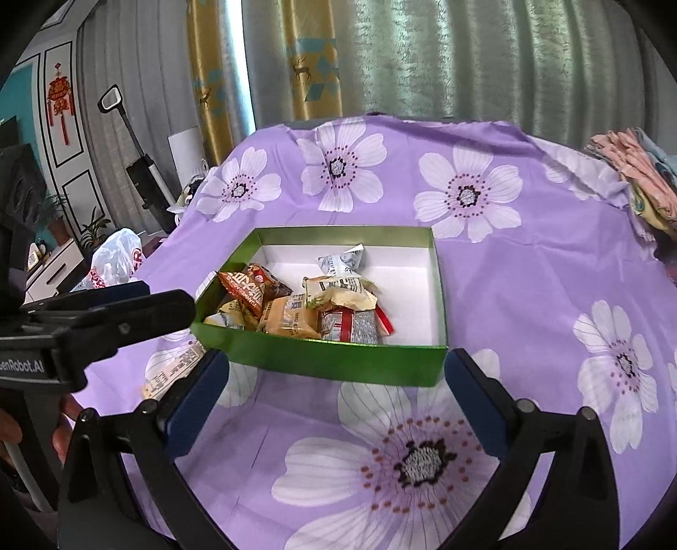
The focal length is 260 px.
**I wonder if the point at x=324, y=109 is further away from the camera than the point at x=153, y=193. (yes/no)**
no

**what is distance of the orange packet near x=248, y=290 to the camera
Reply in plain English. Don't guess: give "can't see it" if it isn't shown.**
Measured from the camera, the orange packet near x=248, y=290 is 301mm away.

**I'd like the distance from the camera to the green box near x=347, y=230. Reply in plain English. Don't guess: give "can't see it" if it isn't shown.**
In this image, the depth of the green box near x=347, y=230 is roughly 366mm.

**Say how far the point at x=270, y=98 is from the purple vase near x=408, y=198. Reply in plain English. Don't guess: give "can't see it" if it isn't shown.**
can't see it

